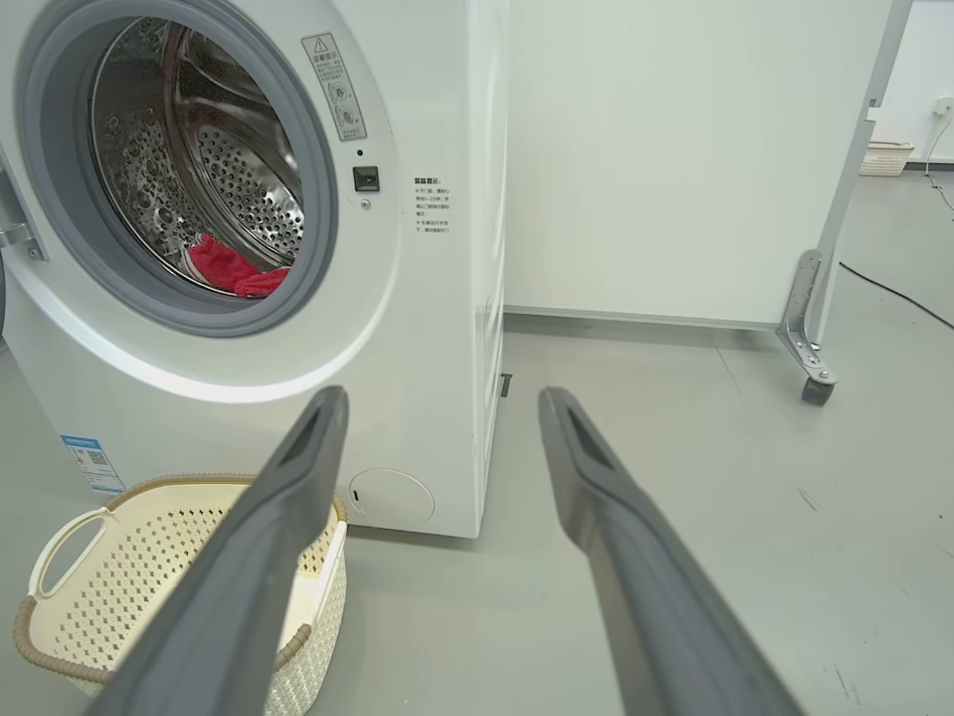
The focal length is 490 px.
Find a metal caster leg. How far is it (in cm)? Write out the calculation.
Location: (819, 385)
Endpoints: (796, 271), (813, 403)
Span in the image = √((813 - 796)² + (403 - 271)²) = 133 px
Real span ≈ 23.8 cm
Distance = focal length · real span / span in the image = 490 · 23.8 / 133 = 87.7 cm
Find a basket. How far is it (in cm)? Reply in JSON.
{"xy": [81, 619], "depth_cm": 47.2}
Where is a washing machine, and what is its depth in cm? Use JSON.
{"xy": [81, 161], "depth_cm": 50.3}
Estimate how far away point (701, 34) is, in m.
0.71
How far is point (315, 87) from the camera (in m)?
0.38
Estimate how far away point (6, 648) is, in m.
0.53
